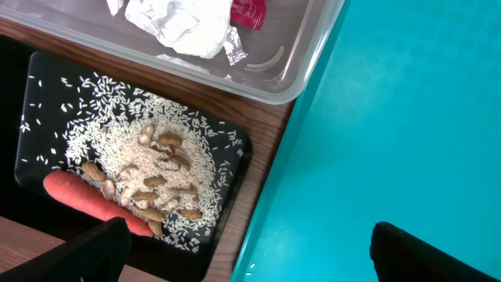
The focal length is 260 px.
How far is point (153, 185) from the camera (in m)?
0.277
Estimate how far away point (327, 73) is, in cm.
24.7
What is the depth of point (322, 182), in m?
0.272
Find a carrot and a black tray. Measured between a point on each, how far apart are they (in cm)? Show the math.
Carrot: at (66, 188), depth ~ 27.8 cm
Black tray: at (28, 207), depth ~ 29.9 cm
Gap in the image plane ~ 6.6 cm
Depth gap = 29.9 - 27.8 = 2.1 cm
Straight-line distance = sqrt(gap in the image plane**2 + depth gap**2) = sqrt(6.6**2 + 2.1**2) = 6.9 cm
